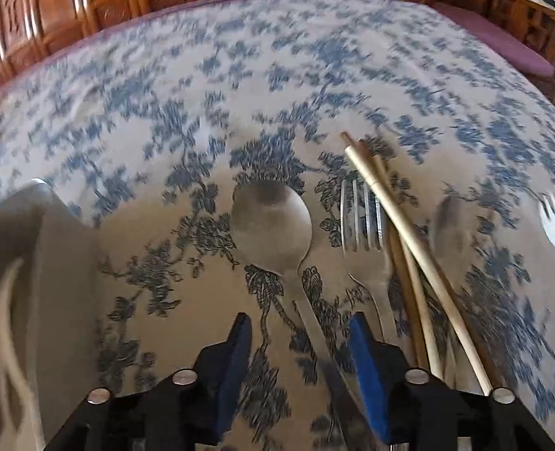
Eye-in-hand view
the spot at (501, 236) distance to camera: 6.2 in.
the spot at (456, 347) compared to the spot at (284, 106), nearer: The spot at (456, 347).
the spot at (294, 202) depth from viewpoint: 7.0 in.
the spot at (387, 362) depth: 3.1 in.
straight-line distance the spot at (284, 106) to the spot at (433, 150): 4.9 in.
